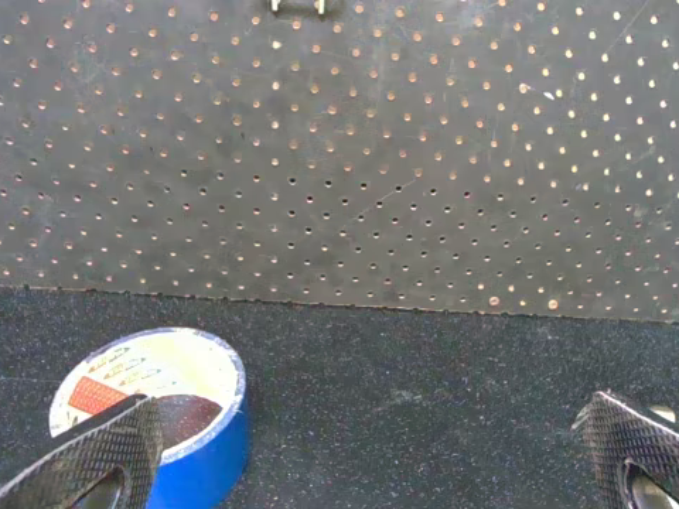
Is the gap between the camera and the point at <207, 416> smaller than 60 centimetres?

yes

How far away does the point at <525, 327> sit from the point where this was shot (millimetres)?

Its depth is about 362 millimetres.

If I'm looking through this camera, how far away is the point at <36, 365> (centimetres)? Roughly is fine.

Maybe 31 centimetres.

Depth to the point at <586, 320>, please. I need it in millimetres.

About 370 millimetres from the camera.

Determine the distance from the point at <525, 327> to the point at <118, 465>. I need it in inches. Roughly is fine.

13 inches or so.

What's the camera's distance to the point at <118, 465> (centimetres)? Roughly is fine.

I'd say 9 centimetres.

